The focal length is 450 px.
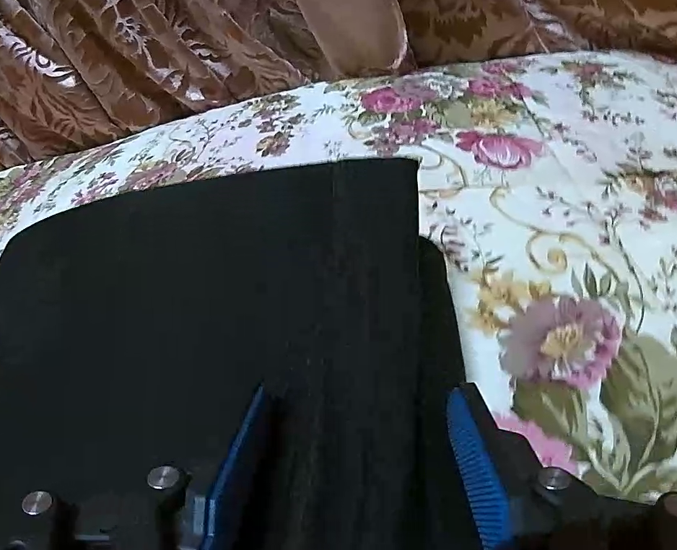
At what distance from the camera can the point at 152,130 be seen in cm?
53.5

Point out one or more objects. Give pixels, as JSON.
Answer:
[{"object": "pants", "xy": [193, 289]}]

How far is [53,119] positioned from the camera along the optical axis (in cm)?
55.4

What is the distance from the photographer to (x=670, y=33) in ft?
1.170

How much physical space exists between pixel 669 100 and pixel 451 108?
0.220 m

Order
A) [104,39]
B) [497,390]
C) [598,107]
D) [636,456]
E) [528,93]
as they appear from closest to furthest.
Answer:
1. [636,456]
2. [497,390]
3. [598,107]
4. [528,93]
5. [104,39]

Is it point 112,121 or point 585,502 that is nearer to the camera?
point 585,502

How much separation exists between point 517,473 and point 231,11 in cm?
51.0

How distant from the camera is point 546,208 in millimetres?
246

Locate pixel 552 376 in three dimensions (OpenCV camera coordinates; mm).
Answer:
(87, 41, 162)

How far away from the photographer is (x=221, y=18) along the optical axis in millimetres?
432

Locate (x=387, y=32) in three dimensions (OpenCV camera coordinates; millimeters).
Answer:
(51, -259, 424)

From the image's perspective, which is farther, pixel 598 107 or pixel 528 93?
pixel 528 93

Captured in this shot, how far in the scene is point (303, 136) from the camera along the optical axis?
0.386 metres

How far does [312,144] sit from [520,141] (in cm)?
17.2

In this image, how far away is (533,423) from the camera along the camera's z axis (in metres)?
0.147

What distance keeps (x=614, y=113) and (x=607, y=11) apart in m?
0.212

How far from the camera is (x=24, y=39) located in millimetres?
447
